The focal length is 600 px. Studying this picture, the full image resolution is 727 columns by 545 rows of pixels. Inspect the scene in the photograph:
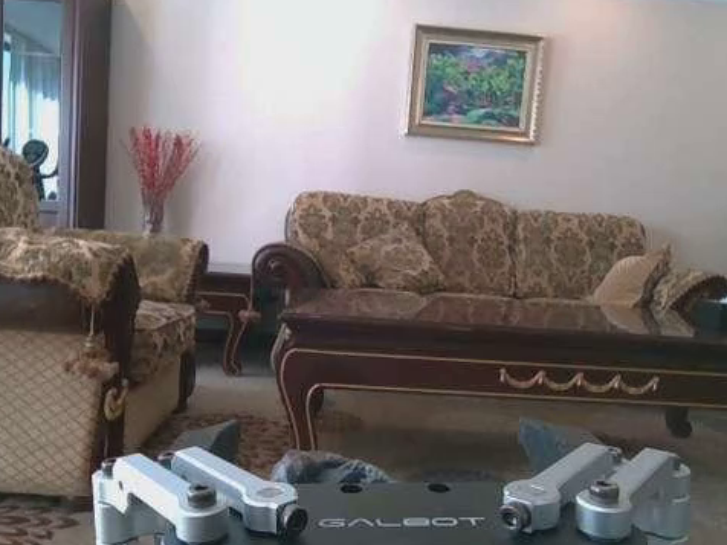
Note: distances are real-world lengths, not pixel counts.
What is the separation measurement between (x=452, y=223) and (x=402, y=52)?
1.104 m

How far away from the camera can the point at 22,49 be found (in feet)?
10.517

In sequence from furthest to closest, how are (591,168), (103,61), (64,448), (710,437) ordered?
(591,168), (103,61), (710,437), (64,448)

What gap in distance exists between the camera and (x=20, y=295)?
1.252 m

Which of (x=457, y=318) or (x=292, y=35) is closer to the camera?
(x=457, y=318)

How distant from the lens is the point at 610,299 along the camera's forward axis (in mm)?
3148

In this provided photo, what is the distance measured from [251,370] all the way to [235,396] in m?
0.496

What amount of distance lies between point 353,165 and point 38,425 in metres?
2.610

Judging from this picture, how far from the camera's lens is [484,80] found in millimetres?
3694

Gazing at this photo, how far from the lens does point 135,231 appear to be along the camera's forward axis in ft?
11.963

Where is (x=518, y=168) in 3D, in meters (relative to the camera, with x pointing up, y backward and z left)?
(0.638, -3.750, -0.954)

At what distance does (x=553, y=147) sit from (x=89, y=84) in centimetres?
272.6

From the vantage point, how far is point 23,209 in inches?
84.04

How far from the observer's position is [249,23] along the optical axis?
11.856ft

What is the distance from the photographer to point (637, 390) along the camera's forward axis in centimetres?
170.2

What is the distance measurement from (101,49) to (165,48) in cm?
36.4

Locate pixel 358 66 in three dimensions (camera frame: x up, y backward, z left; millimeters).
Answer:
(1241, -3663, 34)

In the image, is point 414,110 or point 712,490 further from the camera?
point 414,110

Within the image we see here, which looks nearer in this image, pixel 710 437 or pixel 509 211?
pixel 710 437

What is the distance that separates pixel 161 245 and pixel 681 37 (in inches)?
133.39

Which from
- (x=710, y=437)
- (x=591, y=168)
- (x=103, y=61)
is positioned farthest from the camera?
(x=591, y=168)

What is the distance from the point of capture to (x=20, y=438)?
1.394 metres

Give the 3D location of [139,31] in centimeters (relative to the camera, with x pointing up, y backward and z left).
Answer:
(143.4, -357.9, 133.0)
